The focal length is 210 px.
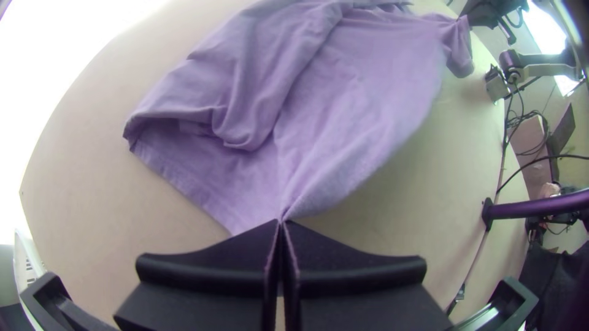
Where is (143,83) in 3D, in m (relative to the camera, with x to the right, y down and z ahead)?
(-0.189, -0.120, 0.232)

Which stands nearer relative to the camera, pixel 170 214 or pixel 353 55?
pixel 170 214

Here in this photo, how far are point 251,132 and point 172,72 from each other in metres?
0.128

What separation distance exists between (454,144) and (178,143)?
398 mm

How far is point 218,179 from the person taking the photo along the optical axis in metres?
0.215

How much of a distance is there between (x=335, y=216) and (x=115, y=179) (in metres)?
0.268

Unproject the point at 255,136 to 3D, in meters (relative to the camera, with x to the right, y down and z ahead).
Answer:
(-0.024, -0.034, 0.211)

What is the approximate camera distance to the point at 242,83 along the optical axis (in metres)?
0.216

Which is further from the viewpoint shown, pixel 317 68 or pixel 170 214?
pixel 317 68

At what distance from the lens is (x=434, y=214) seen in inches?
9.08

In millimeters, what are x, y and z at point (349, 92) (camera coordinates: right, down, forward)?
(82, -90, 228)

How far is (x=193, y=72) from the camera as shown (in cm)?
21.4

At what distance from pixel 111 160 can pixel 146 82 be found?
116 mm

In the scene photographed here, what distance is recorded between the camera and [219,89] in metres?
0.212

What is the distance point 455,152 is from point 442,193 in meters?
0.080

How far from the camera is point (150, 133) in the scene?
0.216 meters

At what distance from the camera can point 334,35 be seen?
0.850 ft

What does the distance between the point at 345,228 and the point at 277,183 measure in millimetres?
91

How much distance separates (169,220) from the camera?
204 millimetres

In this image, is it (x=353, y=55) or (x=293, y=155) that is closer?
(x=293, y=155)

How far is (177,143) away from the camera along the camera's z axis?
216 millimetres
